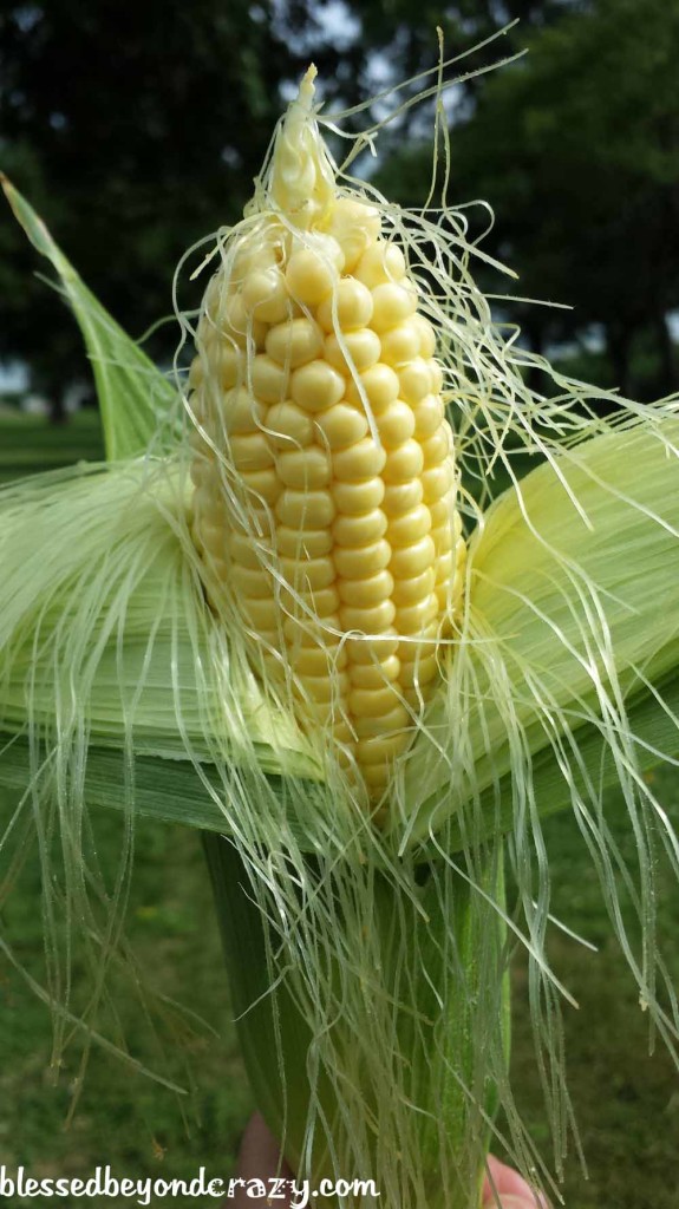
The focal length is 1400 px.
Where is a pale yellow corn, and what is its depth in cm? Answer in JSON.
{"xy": [330, 476], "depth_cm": 24.9}
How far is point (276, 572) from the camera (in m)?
0.251
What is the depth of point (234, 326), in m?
0.246
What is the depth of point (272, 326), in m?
0.246
